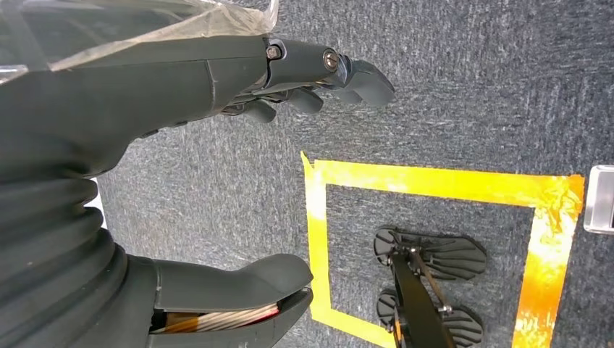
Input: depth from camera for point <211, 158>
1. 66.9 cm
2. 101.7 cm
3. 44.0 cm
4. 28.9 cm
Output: 2
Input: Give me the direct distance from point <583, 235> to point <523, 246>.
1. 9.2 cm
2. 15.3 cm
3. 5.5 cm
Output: 1
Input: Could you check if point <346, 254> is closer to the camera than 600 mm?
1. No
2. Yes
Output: 1
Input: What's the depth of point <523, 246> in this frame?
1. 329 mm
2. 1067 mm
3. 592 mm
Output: 3
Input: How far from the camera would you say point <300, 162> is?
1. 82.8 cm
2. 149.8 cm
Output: 1
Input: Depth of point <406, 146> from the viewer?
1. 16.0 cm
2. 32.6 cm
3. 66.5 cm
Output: 3
